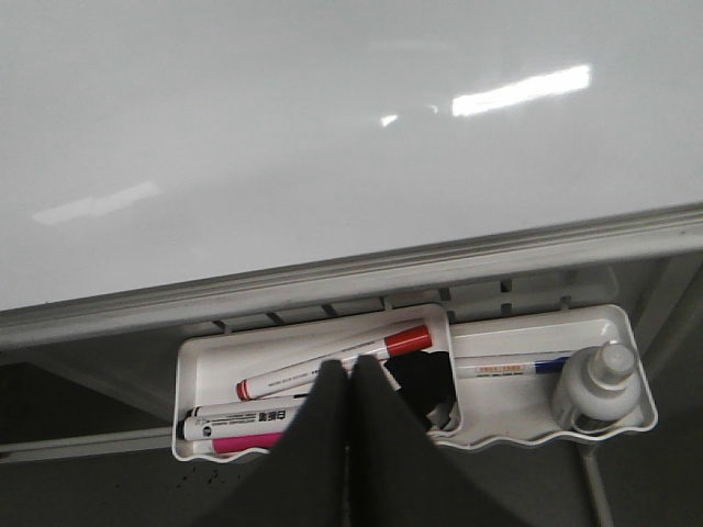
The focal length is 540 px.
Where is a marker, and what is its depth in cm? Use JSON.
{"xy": [415, 339], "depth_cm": 36.5}
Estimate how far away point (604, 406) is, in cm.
28.8
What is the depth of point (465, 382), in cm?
39.6
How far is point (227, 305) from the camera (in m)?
0.248
